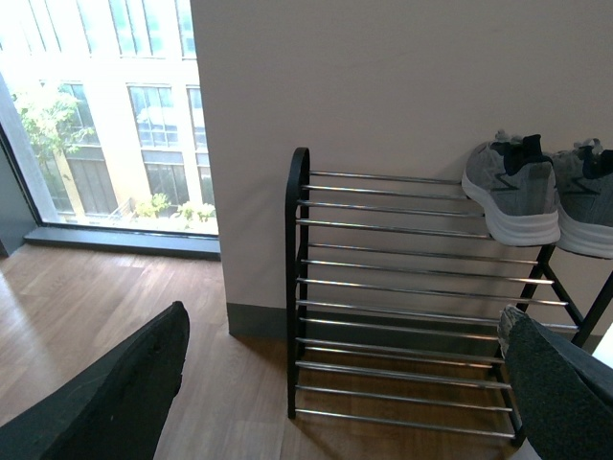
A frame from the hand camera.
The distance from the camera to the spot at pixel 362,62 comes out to 574 mm.
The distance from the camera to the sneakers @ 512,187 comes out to 461 mm.
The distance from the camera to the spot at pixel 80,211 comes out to 1501 mm.
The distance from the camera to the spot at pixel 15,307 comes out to 1142 mm.
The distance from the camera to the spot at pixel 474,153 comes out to 557 mm.
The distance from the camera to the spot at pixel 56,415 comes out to 61 mm.
